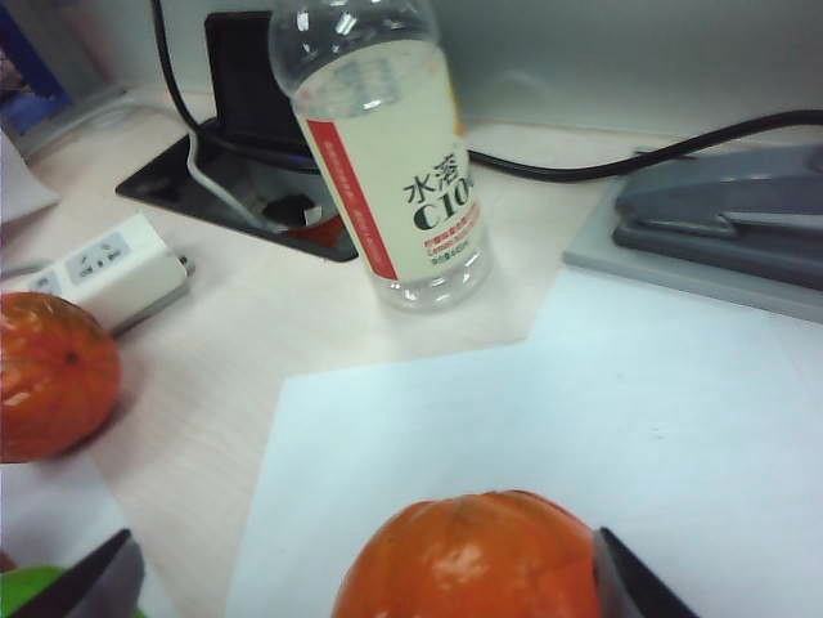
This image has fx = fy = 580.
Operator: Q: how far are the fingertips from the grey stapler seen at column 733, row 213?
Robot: Around 20.8 cm
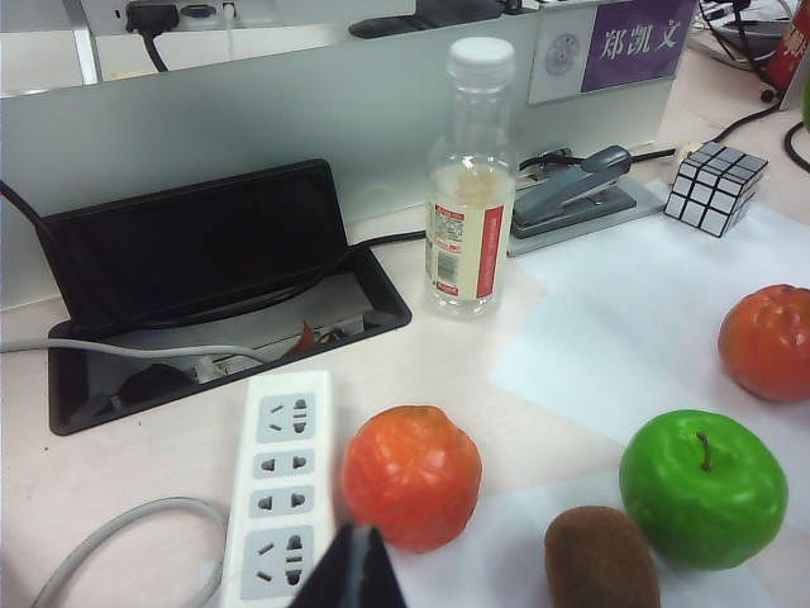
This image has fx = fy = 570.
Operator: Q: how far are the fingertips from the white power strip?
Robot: Around 24.1 cm
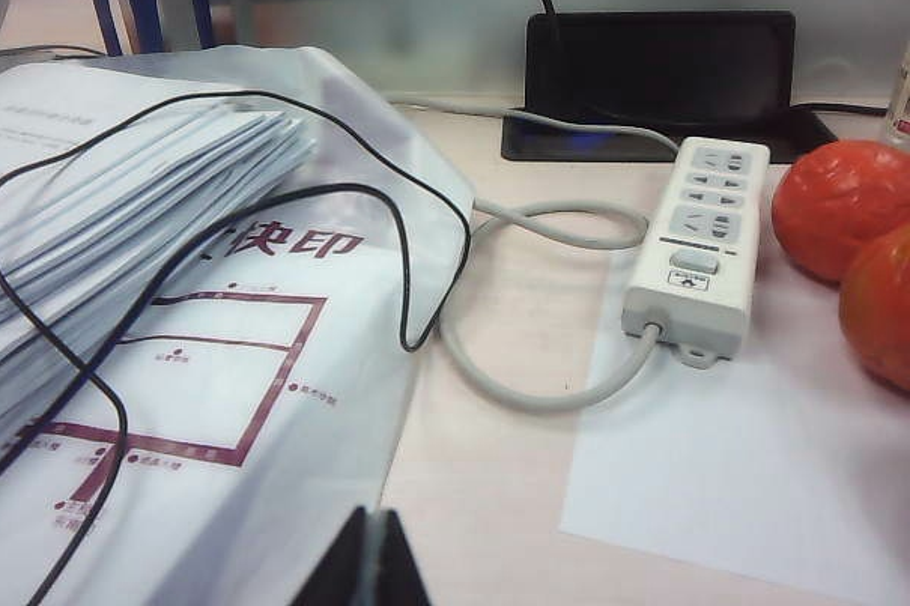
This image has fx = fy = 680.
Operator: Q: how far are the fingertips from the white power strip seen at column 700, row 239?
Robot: Around 30.6 cm
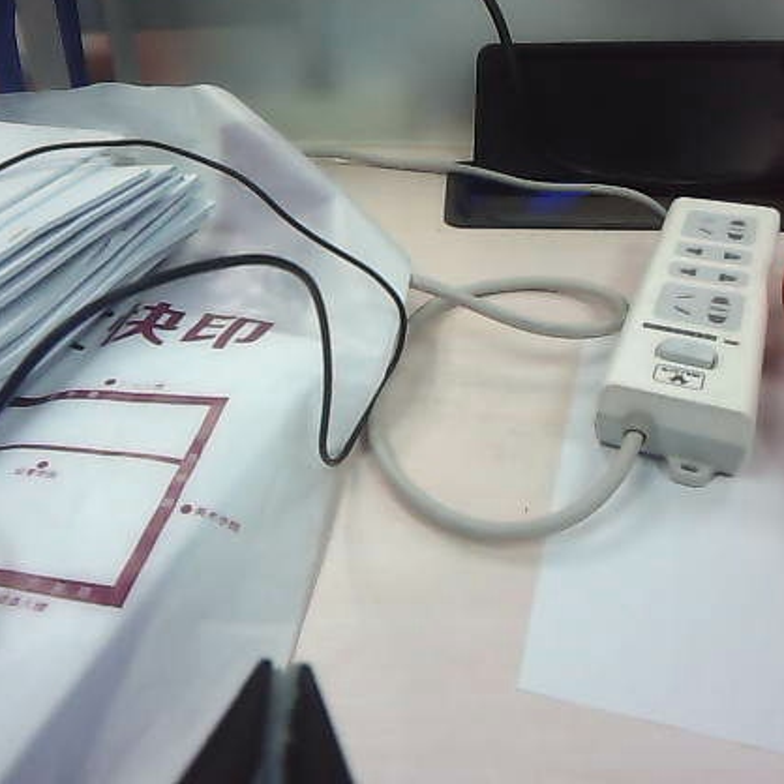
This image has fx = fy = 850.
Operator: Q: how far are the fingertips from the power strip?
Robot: Around 29.8 cm
